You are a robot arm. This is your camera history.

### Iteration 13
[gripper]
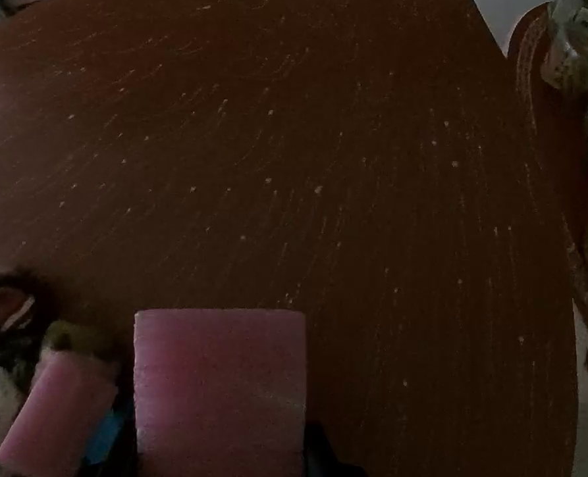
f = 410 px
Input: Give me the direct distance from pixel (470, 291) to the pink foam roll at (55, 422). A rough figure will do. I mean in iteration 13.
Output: 25 cm
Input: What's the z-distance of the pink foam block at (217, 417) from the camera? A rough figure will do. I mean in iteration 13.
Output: 9 cm

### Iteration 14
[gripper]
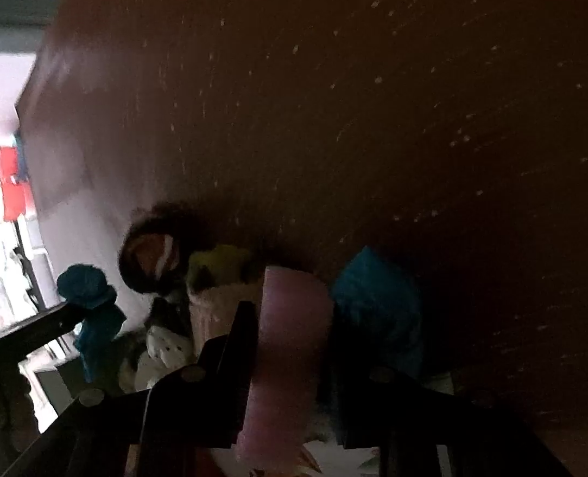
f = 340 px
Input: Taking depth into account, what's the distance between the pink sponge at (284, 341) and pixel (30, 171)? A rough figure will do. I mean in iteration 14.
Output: 55 cm
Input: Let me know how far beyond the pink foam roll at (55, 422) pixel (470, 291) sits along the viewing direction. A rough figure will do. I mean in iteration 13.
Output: 7 cm
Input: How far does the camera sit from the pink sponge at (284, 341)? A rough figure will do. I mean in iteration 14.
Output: 10 cm
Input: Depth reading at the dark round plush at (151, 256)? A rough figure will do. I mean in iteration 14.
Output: 20 cm
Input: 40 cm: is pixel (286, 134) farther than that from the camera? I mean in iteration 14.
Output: No
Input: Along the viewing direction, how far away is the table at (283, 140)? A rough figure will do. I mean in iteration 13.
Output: 27 cm
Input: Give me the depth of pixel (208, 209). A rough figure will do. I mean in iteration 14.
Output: 22 cm
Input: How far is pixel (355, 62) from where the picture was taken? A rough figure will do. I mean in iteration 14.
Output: 15 cm
